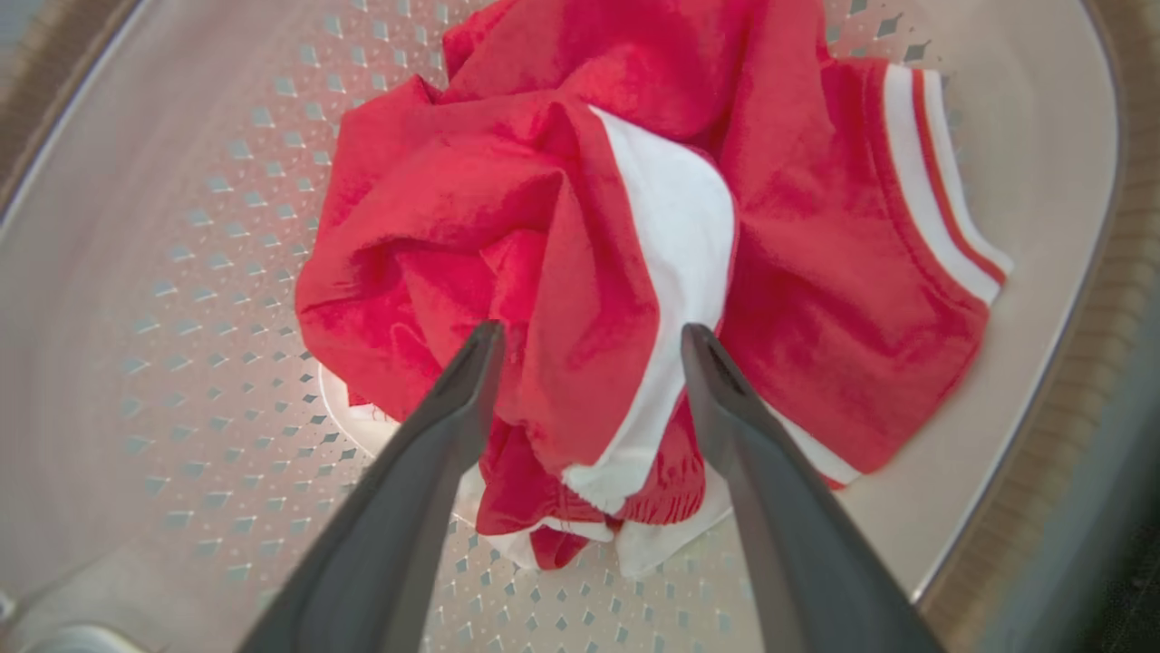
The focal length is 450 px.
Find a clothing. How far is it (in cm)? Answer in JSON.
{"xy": [507, 209], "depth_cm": 12.2}
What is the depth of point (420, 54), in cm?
17.0
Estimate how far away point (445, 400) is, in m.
0.08
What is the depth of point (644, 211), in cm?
12.0
